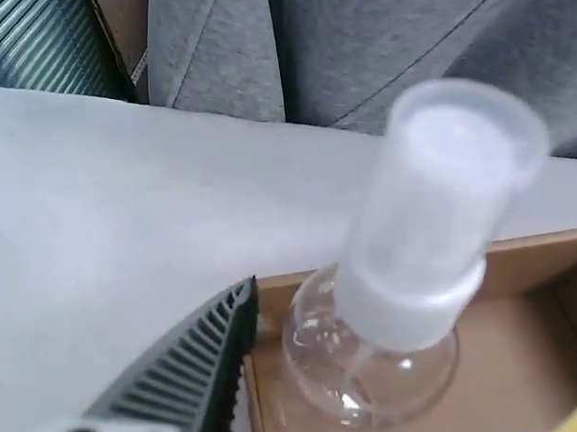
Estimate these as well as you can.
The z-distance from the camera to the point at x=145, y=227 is 23.6 cm.
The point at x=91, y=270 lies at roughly 22.0 cm from the camera.
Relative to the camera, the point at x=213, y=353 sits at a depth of 9.8 cm.
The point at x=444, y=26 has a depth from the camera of 25.5 cm.
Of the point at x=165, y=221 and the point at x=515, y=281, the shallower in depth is the point at x=515, y=281.
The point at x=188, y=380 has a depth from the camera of 8.9 cm.
